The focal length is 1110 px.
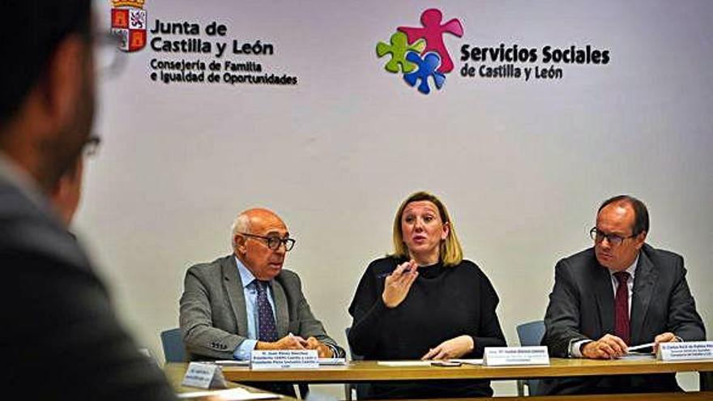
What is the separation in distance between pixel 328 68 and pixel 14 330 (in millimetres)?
5673

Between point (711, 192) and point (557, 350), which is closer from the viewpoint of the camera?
point (557, 350)

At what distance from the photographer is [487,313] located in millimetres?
4836

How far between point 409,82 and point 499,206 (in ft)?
2.77

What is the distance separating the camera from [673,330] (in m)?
4.76

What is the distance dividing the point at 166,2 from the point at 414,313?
2316 mm

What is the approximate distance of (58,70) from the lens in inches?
16.1

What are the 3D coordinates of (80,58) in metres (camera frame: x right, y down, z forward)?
(-0.11, -0.05, 0.42)

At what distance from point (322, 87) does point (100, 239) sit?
1.42 m

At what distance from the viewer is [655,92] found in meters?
6.32

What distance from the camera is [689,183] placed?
20.8 feet

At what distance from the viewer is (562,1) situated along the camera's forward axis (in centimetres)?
630

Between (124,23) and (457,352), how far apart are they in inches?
102

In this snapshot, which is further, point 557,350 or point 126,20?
point 126,20

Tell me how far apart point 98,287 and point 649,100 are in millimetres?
6226

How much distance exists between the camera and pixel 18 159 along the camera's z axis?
1.32 ft

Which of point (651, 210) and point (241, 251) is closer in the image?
point (241, 251)

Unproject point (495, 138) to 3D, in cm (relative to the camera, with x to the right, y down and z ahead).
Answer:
(77, -34, 616)

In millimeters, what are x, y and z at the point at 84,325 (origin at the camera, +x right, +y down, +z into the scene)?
(-85, 39, 349)

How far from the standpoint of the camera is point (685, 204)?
6.33 m

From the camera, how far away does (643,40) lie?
6332mm
